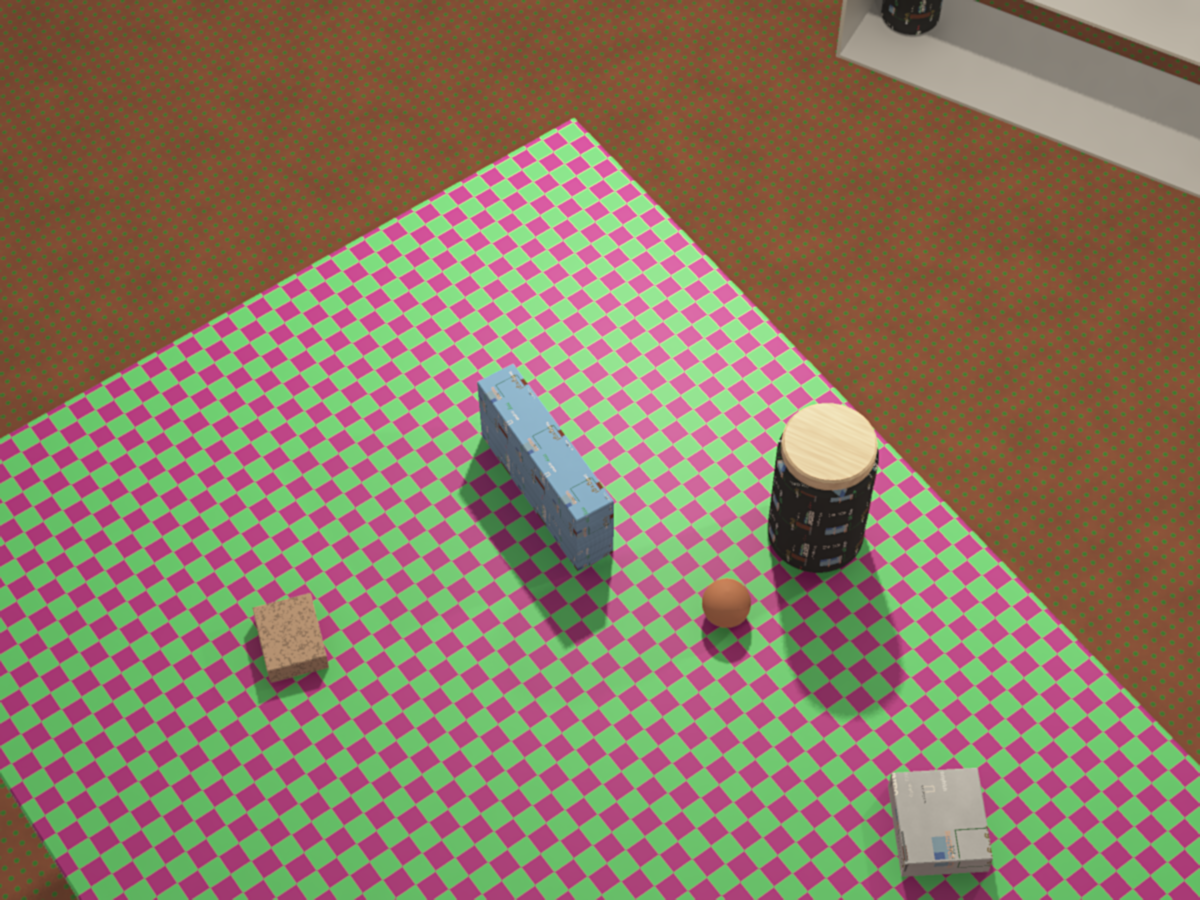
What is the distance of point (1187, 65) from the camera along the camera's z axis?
3.174 m

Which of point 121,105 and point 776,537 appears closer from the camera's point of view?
point 776,537

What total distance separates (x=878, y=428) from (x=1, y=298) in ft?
3.926

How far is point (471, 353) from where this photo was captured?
204.8 cm

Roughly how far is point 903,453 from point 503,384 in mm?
1014

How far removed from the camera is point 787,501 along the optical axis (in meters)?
1.839

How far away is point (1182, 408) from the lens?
9.347ft

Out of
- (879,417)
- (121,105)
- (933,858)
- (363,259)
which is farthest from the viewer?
(121,105)

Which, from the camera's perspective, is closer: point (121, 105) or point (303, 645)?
point (303, 645)

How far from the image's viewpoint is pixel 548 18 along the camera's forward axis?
3228 millimetres

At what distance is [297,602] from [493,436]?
23.4 cm

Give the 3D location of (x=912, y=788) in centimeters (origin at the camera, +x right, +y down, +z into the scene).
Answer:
(25.6, 27.7, 177.8)

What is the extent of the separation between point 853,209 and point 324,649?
141.0 cm

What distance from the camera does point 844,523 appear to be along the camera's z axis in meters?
1.845

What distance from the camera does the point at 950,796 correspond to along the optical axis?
69.83 inches

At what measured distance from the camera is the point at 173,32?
3.215m

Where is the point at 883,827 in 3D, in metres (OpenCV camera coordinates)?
(0.234, 0.311, 1.789)

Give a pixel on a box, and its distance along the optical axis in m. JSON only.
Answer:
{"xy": [940, 822], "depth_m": 1.762}
